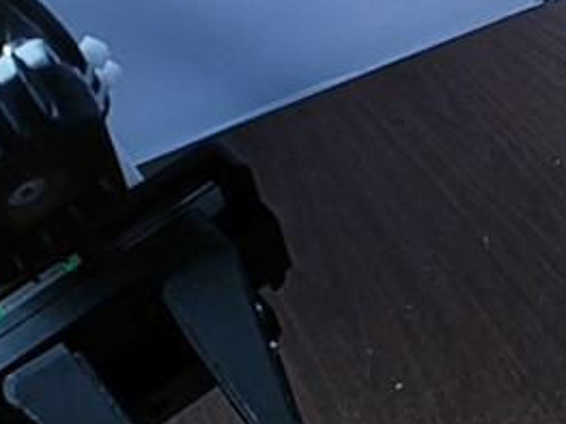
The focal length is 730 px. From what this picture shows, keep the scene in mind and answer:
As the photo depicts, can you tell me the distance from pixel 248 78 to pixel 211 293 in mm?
674

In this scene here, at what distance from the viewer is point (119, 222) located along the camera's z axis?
0.183 metres

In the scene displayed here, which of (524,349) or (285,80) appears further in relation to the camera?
(285,80)

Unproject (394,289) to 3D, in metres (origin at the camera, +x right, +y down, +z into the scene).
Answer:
(0.090, 0.063, 0.585)

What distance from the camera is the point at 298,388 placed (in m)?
0.541

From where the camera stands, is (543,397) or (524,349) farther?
(524,349)

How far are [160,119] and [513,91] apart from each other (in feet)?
1.271

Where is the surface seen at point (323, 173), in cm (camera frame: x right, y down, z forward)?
(3.9, -3.7, 69.9)

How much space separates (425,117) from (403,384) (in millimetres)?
301

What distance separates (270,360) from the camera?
0.161 m

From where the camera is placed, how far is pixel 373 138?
716mm

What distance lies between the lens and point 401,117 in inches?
28.69

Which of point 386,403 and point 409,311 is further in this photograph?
point 409,311

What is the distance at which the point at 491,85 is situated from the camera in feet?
2.398

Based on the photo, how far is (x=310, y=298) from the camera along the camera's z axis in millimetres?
599

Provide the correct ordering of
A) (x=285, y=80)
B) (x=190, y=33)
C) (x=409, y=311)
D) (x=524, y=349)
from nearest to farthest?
(x=524, y=349) → (x=409, y=311) → (x=190, y=33) → (x=285, y=80)

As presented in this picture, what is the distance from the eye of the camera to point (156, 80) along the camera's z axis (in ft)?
2.566

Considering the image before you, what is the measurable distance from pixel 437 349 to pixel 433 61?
367 millimetres

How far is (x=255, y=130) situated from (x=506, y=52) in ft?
0.950

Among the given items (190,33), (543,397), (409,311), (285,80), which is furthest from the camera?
(285,80)

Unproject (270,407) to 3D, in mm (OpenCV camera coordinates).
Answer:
(-3, 43, 155)

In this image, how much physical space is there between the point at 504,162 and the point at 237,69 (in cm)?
32.1

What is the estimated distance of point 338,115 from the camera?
755mm
